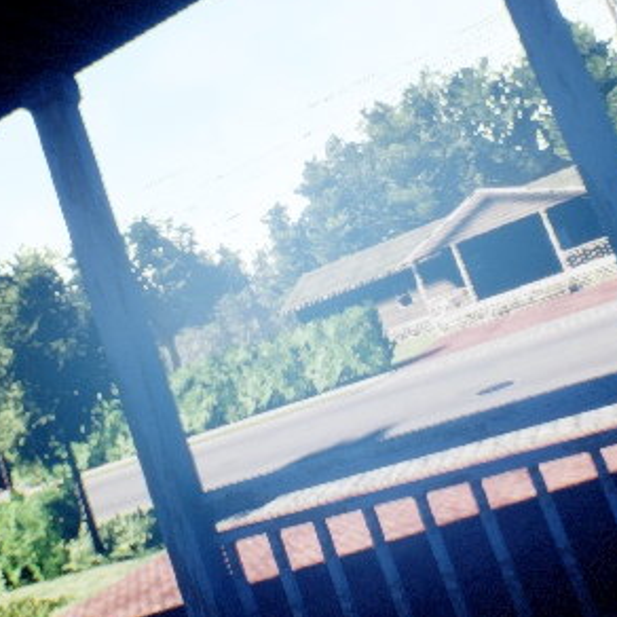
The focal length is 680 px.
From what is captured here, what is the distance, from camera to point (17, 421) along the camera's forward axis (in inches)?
530

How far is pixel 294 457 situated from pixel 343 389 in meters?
10.6

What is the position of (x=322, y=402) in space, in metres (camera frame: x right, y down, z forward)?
(0.54, 3.53, 27.47)

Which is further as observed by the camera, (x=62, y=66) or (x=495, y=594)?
(x=495, y=594)

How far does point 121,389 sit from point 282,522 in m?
1.07

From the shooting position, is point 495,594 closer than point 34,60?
No

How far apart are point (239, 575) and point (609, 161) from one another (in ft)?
8.59

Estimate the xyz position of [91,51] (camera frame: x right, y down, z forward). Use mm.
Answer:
(-1196, -1419, 3561)

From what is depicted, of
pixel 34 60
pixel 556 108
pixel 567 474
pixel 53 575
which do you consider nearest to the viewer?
pixel 556 108

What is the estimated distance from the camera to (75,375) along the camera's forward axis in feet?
47.6

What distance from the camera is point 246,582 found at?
361 centimetres

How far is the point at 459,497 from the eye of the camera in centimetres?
992

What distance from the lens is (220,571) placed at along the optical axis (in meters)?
3.68

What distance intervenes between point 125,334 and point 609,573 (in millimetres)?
4394

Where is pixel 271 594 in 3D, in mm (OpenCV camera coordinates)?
(-429, 3239, 8416)

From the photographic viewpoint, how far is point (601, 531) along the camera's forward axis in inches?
264

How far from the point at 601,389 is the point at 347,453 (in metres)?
1.15

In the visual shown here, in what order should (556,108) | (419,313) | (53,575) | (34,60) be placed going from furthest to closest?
(419,313)
(53,575)
(34,60)
(556,108)

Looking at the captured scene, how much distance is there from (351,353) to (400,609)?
26791mm

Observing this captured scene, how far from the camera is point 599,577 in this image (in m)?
5.71

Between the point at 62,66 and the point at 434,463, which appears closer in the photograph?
the point at 62,66

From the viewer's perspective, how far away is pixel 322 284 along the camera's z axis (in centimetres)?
4687

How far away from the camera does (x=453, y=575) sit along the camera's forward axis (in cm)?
317
